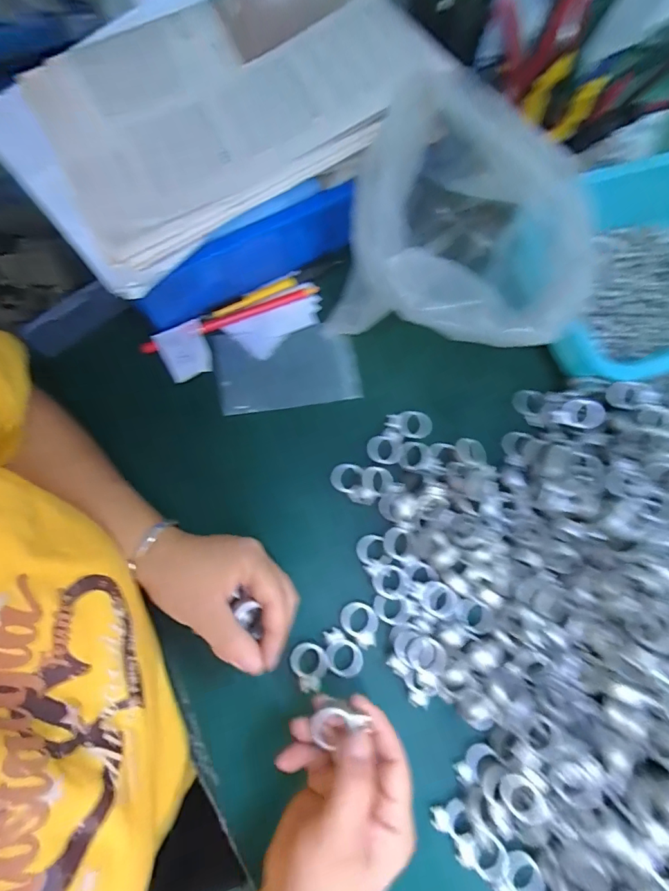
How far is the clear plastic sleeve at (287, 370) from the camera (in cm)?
41.0
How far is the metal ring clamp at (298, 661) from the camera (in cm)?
33.5
